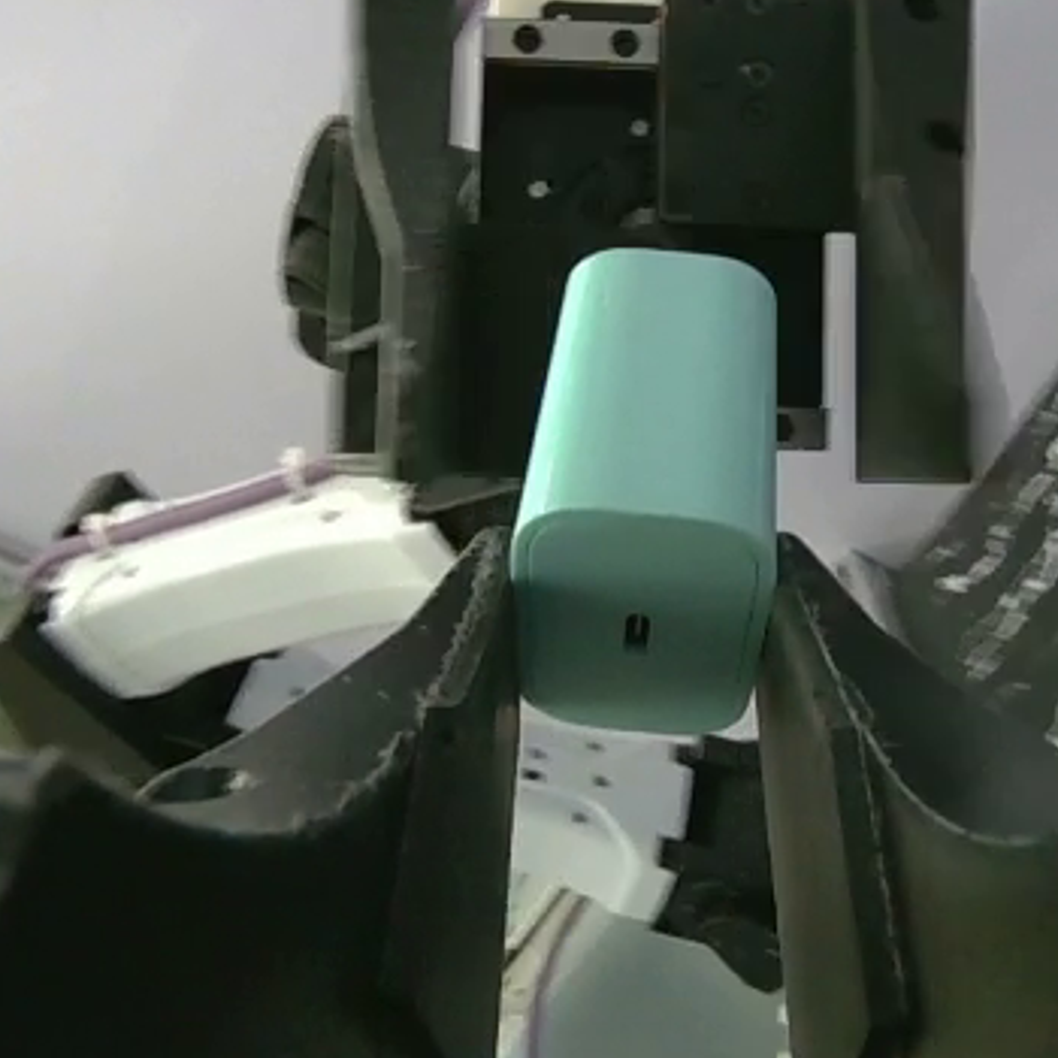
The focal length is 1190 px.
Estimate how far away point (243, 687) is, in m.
0.50
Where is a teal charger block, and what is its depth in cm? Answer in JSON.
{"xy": [648, 515], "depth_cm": 11.8}
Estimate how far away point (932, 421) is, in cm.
17.5
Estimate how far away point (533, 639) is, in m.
0.13
